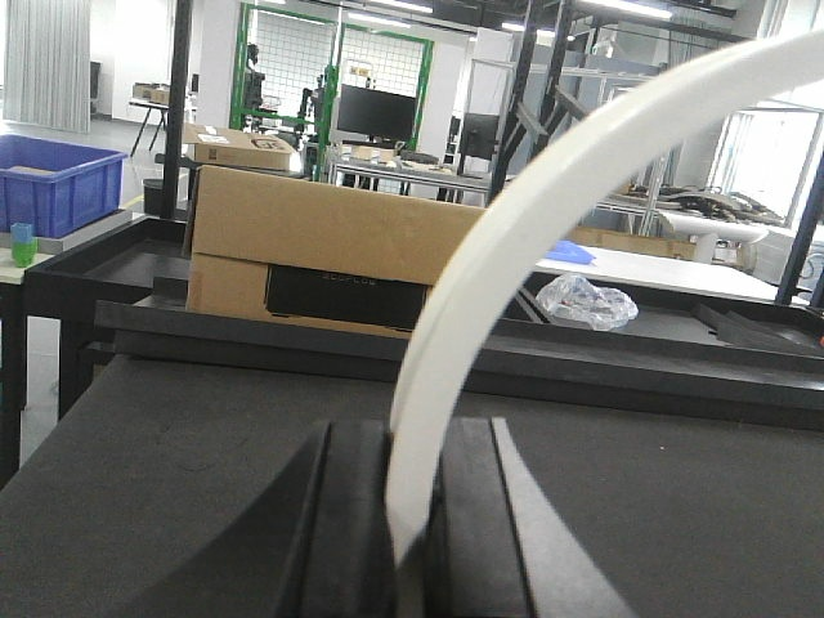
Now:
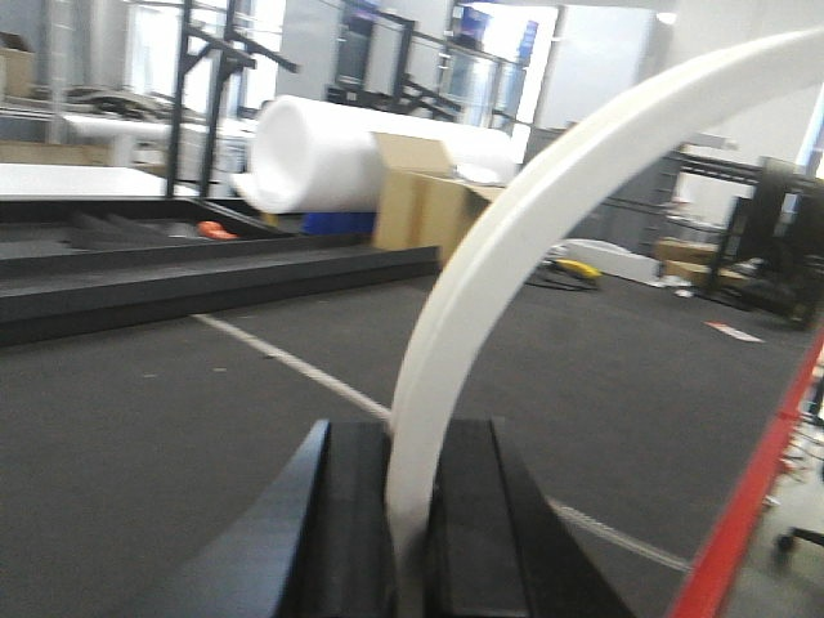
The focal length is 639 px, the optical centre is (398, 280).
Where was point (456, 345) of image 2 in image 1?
moved
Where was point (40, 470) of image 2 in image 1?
[210, 476]
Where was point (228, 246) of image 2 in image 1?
hidden
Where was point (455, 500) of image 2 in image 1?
on the gripper
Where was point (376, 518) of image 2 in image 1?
on the gripper
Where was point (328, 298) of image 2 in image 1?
hidden
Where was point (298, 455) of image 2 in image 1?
on the gripper
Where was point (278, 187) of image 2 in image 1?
hidden
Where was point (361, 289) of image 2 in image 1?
hidden
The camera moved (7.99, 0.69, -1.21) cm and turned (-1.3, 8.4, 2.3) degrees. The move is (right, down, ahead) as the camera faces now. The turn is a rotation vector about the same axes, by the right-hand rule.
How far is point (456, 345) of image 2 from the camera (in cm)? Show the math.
Match in image 1: it moved, so can't triangulate
Depth by eye ≈ 9.5 cm
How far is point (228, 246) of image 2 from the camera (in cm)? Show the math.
Match in image 1: hidden, so can't triangulate
Depth by eye ≈ 151.0 cm
